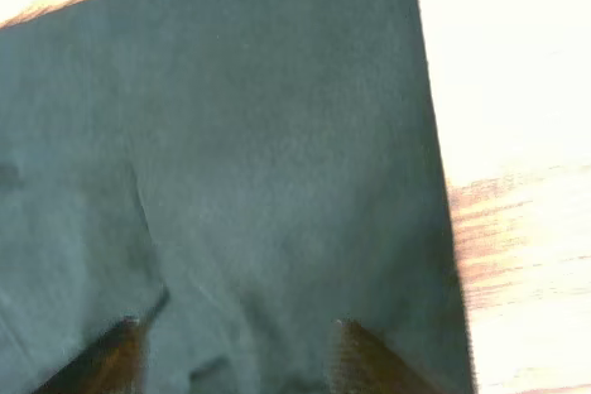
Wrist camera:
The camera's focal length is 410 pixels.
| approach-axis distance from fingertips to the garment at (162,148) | 5.7 inches |
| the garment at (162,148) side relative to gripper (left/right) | left |
